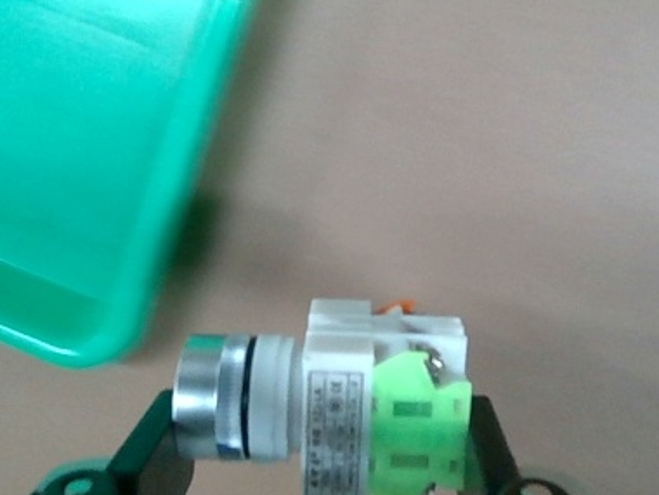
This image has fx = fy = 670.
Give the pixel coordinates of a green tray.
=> (x=179, y=190)
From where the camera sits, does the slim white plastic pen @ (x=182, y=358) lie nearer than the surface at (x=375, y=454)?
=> This photo doesn't show any slim white plastic pen.
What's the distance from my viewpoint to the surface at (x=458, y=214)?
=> The distance from the camera to the surface at (x=458, y=214) is 25.7 cm.
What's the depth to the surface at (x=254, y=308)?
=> From the lens, the surface at (x=254, y=308) is about 27.7 cm away.
